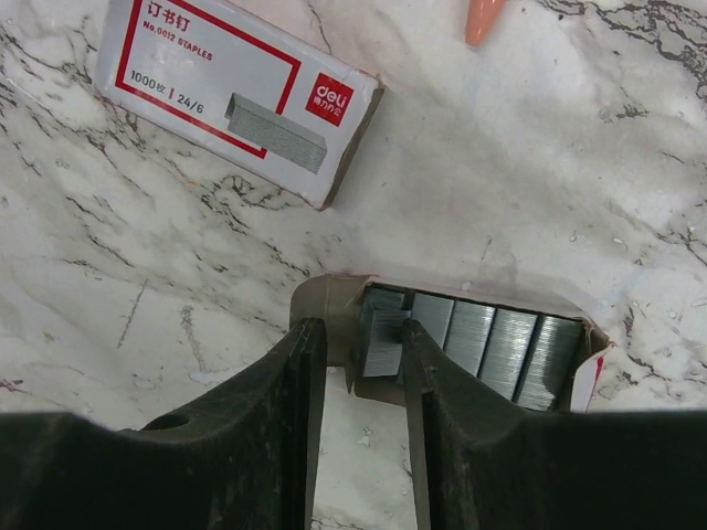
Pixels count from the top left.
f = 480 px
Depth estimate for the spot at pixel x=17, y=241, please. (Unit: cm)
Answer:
16.9 centimeters.
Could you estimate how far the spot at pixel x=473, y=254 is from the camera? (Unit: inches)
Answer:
Its depth is about 5.7 inches.
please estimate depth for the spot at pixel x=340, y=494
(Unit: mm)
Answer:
That's 189 millimeters.
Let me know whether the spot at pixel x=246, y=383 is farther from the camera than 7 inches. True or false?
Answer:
False
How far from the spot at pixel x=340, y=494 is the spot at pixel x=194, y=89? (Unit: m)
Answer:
I get 0.154 meters.
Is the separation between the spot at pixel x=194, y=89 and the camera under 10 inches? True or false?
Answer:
True
